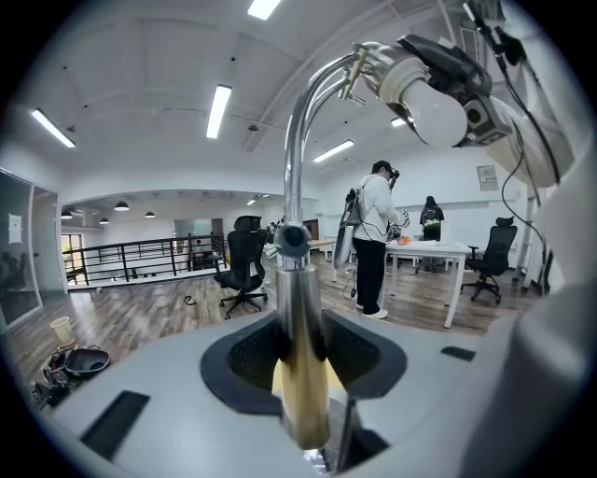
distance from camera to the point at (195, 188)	2841 mm
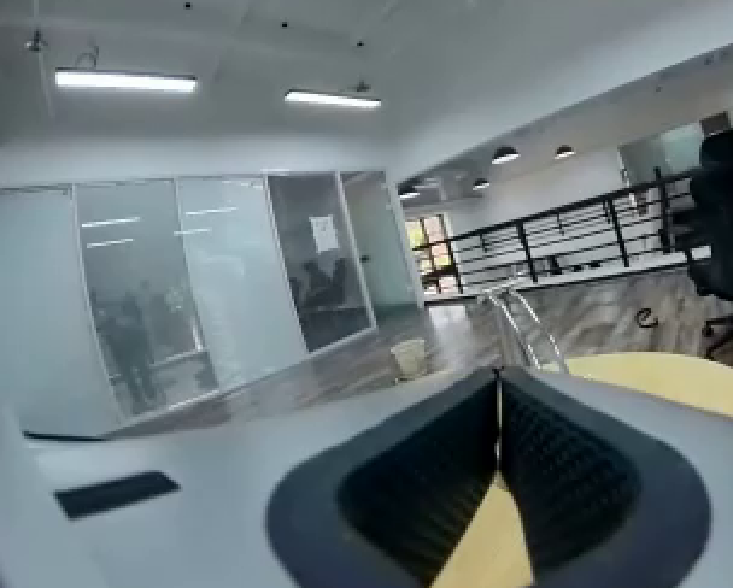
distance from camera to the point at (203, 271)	4348 mm
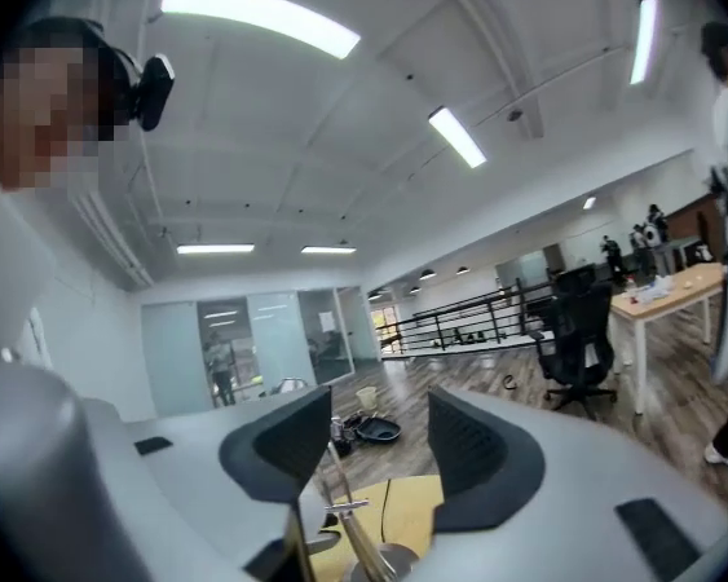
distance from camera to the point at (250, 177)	2735 mm
